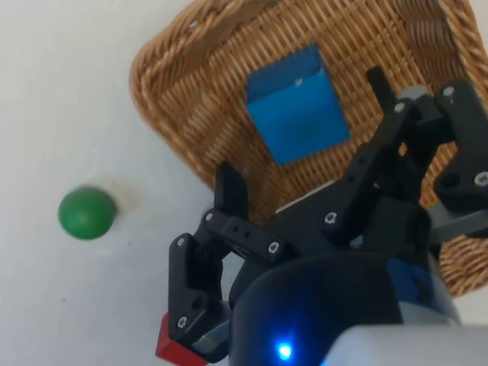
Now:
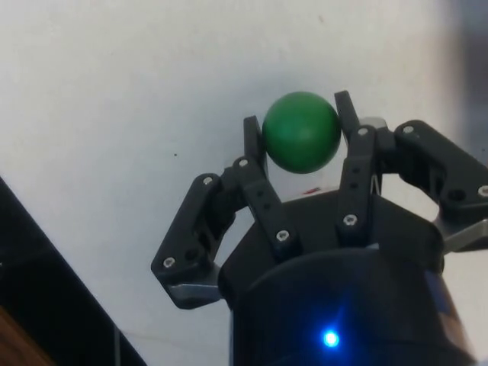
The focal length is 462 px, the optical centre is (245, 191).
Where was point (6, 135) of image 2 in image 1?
out of view
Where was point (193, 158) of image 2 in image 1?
[77, 299]
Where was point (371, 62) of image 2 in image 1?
[169, 201]
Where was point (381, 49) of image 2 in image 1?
[171, 191]
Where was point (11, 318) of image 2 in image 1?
out of view
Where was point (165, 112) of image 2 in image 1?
[38, 274]
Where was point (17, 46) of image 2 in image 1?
out of view
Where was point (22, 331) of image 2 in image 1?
out of view
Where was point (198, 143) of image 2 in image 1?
[75, 288]
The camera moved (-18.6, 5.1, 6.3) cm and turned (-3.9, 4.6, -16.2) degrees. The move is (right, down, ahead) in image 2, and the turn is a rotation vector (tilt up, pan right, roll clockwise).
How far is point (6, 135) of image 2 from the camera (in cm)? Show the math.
Same point in image 1: out of view, so can't triangulate
Depth by eye: about 42.1 cm
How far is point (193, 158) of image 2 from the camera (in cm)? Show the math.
Same point in image 1: (77, 299)
Lens distortion: small
Corrected for the turn = (77, 299) rotated by (3.9, -4.6, 16.2) degrees = (16, 212)
Shift in x = 16 - 193 = -177 px
Pixels from centre = 16 - 245 = -229 px
Depth = (focal length * move right - pixels from centre * move ahead) / shift = (462 * (-18.6) - (-229) * 6.3) / (-177) = (-8593.2 - (-1442.7)) / (-177) = -7150.5 / (-177) = 40.4 cm
